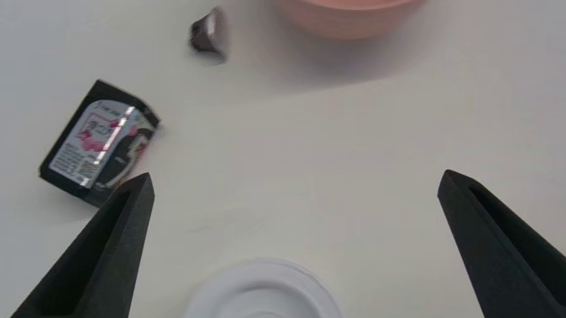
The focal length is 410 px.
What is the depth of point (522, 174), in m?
0.29
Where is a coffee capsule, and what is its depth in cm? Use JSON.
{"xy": [210, 29], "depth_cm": 31.0}
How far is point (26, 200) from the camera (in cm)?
31.1
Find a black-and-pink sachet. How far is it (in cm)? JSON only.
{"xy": [99, 140], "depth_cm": 27.3}
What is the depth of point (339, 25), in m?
0.28
